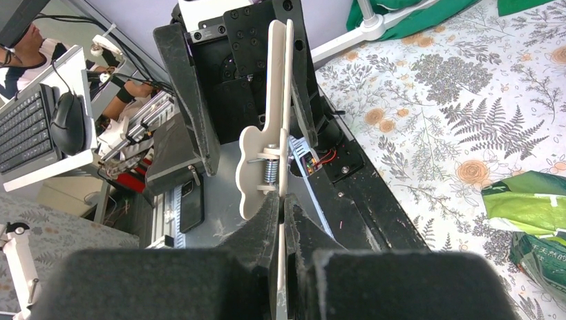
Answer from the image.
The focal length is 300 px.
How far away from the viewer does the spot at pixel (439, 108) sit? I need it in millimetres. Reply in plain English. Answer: 526 millimeters or so.
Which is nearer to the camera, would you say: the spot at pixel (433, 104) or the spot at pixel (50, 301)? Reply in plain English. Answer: The spot at pixel (50, 301) is nearer.
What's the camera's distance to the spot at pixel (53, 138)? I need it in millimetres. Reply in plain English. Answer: I'd estimate 495 millimeters.
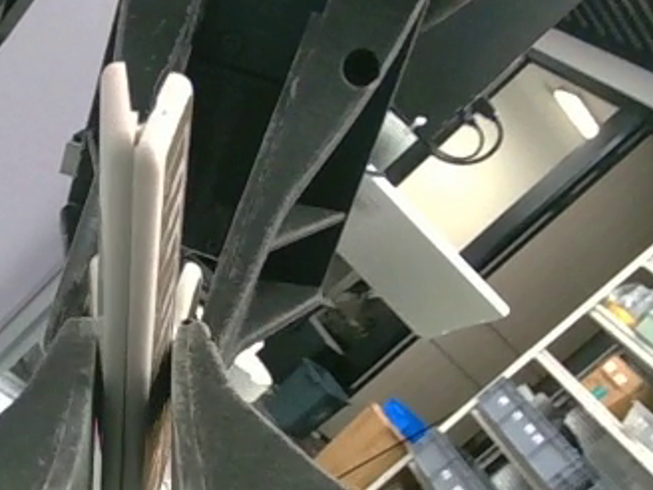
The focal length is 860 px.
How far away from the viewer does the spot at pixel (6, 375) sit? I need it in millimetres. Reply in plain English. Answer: 833 millimeters or so.
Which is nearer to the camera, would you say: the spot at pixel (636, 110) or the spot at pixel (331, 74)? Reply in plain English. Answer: The spot at pixel (331, 74) is nearer.
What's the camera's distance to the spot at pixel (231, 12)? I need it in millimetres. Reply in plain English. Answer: I'd estimate 207 millimeters.
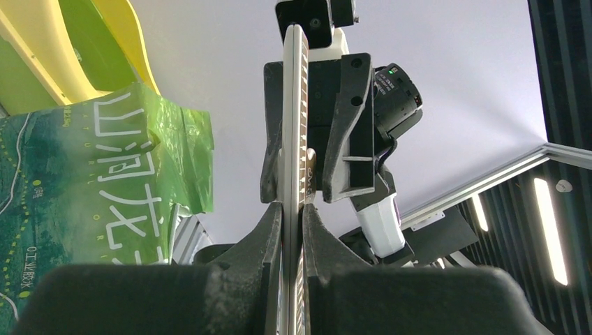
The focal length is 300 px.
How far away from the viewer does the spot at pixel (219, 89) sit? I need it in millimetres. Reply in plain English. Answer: 691 millimeters or so.
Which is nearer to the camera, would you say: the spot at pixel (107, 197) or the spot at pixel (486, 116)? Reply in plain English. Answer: The spot at pixel (107, 197) is nearer.
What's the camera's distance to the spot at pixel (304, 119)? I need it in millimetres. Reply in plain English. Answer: I'd estimate 137 millimeters.
